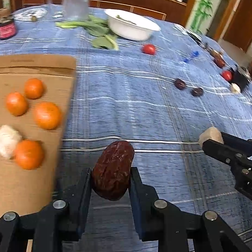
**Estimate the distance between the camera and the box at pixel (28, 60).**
24.8 cm

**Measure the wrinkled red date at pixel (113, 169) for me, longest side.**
4.4 cm

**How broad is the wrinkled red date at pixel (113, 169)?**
2.6 cm

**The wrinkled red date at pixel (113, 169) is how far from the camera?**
10.9 cm

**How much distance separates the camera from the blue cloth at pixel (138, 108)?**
25.8 cm

